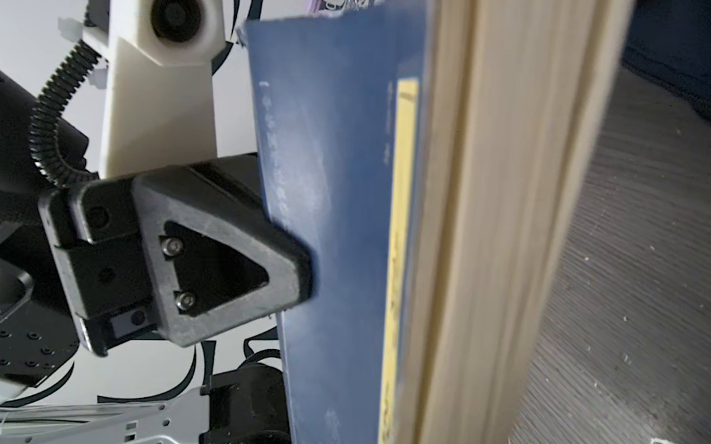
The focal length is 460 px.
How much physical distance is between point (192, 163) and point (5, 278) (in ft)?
0.43

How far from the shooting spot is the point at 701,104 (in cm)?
14.8

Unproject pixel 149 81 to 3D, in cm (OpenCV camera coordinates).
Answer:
(-7.8, -5.0, 18.4)

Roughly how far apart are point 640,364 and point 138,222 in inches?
8.68

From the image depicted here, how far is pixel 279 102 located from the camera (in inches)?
5.39

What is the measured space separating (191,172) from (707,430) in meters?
0.22

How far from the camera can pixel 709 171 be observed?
17.6cm

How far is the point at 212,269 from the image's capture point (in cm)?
18.8

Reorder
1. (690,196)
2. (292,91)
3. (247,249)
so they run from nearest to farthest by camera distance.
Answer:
(292,91)
(247,249)
(690,196)

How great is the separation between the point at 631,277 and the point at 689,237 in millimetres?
31

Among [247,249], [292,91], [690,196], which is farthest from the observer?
[690,196]

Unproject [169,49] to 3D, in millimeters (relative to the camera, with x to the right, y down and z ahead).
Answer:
(-66, -57, 173)

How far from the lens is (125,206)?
0.18m

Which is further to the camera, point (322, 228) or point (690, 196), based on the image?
point (690, 196)

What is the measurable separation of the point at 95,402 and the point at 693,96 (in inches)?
32.83

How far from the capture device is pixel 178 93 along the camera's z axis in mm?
192

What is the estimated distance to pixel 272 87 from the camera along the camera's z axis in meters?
0.14

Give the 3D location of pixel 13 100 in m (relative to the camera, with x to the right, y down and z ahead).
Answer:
(-0.152, -0.050, 0.221)

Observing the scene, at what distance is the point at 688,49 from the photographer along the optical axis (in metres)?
0.16

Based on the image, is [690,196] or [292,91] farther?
[690,196]

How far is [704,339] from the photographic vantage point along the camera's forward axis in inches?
6.70
